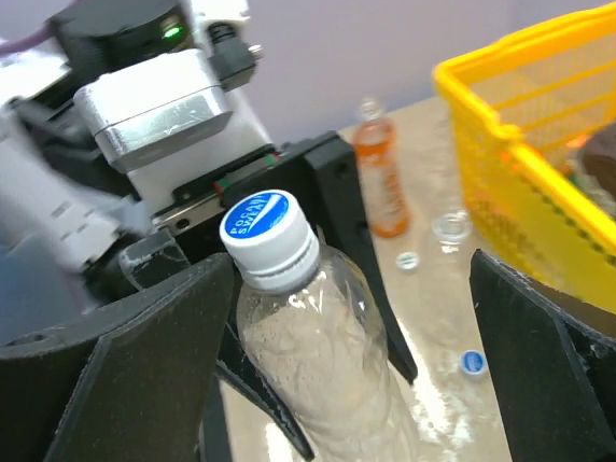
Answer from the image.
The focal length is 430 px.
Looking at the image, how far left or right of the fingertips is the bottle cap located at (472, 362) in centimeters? 13.6 cm right
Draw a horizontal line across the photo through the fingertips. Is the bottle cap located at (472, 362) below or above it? below
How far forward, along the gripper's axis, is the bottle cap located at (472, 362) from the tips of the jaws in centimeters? 9.1 cm
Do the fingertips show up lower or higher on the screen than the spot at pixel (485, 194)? lower
